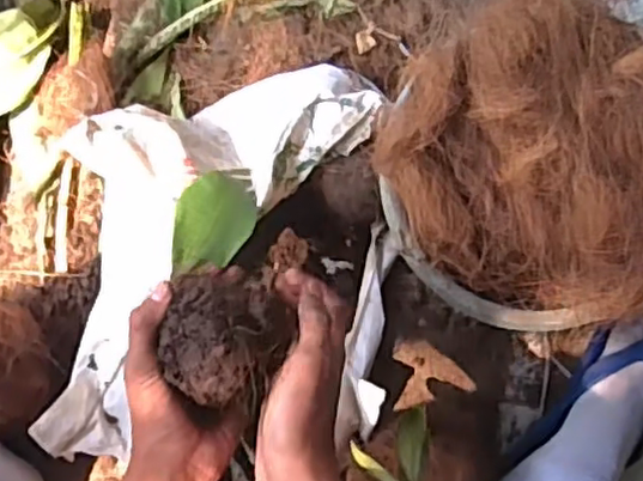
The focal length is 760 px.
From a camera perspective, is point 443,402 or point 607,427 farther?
point 443,402

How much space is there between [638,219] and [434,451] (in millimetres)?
272

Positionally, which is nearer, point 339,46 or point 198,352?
point 198,352

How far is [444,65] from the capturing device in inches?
21.79

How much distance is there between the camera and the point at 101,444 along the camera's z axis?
2.136 feet

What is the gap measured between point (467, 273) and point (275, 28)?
342 millimetres

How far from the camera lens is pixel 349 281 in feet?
2.407

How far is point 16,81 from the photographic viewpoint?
0.718m

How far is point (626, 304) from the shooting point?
50.9 cm

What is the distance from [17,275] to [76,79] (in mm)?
193

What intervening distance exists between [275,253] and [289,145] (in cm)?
12.1

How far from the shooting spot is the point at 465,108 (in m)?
0.565

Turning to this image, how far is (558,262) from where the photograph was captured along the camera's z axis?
1.815 ft

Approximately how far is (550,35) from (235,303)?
28.3 centimetres

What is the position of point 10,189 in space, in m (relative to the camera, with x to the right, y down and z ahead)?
(-0.296, -0.048, 0.740)

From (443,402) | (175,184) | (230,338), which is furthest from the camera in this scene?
(443,402)

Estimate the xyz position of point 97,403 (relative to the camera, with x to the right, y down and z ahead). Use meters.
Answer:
(-0.189, 0.138, 0.656)

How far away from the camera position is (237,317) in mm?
492

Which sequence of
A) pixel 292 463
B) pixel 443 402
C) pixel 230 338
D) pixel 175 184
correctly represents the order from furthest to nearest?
1. pixel 443 402
2. pixel 175 184
3. pixel 230 338
4. pixel 292 463

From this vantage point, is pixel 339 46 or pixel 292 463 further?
pixel 339 46

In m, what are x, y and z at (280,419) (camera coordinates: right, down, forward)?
(-0.023, 0.101, 0.431)

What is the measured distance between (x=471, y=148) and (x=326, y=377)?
231 millimetres

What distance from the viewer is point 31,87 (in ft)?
2.374
